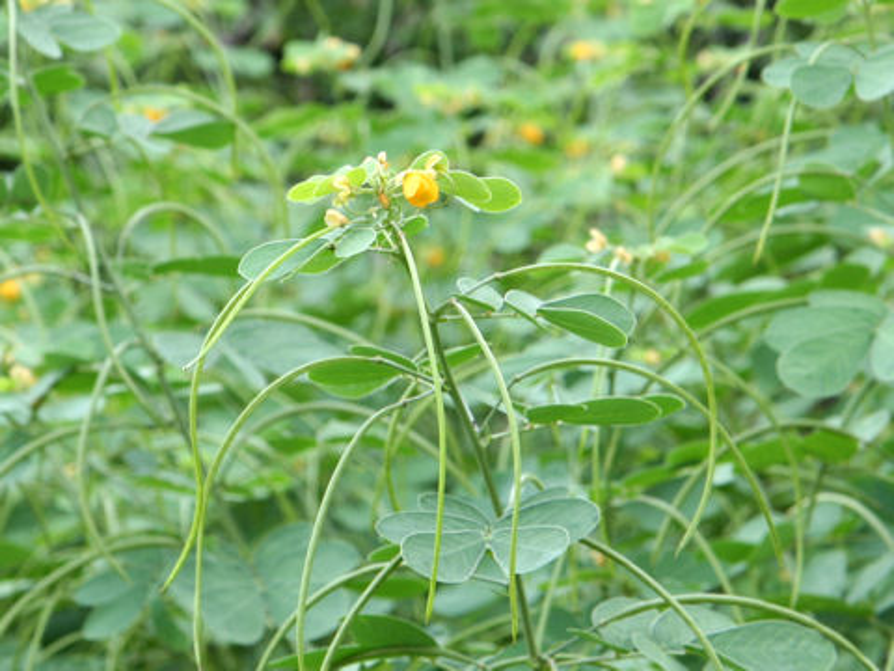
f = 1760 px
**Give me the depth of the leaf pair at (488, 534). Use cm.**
The range from the camera to the leaf pair at (488, 534) is 68.0 cm.

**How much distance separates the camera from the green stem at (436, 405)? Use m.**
In camera coordinates, the green stem at (436, 405) has a depth of 0.615 m.

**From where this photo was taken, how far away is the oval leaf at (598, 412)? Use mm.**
The camera sees the oval leaf at (598, 412) at a depth of 694 mm.

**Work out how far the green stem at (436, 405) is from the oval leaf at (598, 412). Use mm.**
The segment joining the green stem at (436, 405) and the oval leaf at (598, 412) has a length of 102 mm.

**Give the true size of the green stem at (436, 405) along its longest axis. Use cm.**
The object referred to as the green stem at (436, 405) is roughly 13.5 cm long.

